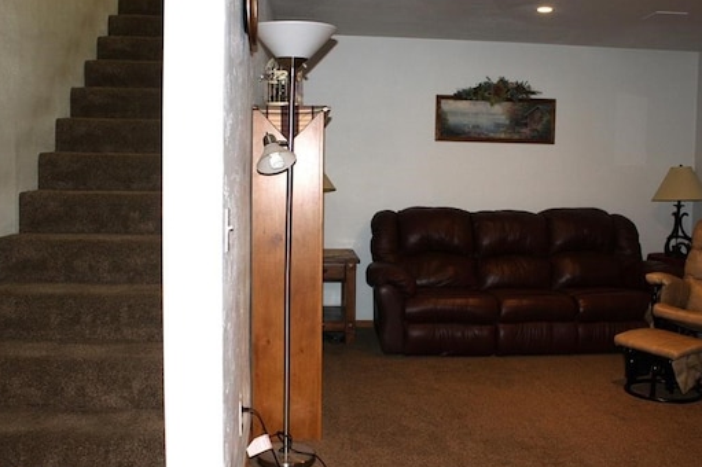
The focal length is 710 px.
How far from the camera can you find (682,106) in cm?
623

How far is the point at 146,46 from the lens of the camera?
456cm

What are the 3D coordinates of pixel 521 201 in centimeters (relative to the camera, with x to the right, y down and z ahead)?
(146, -28, 608)

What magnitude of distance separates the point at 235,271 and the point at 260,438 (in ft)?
2.77

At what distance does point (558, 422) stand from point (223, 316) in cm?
226

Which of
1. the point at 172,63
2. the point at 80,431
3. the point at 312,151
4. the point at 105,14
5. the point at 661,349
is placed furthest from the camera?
the point at 105,14

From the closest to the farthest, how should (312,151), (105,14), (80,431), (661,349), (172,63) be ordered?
(172,63)
(80,431)
(312,151)
(661,349)
(105,14)

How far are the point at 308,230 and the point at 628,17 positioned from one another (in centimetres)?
308

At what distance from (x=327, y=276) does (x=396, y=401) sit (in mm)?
1466

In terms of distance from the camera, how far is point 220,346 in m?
2.01

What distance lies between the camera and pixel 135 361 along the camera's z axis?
108 inches

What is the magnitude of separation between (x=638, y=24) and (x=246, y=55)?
3456 mm

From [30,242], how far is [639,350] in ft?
10.7

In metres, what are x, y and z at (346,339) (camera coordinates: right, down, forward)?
(-0.03, 0.79, 5.31)

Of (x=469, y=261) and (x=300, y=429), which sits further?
(x=469, y=261)

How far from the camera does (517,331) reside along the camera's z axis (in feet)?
16.4

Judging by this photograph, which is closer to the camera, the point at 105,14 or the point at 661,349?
the point at 661,349

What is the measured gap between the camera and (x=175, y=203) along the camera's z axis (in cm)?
197

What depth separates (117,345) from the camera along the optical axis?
2914mm

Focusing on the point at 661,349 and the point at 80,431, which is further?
the point at 661,349

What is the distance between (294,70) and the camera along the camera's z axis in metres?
3.00

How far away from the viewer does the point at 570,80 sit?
6064mm

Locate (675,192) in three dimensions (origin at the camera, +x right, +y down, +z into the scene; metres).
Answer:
(2.60, -0.33, 5.67)
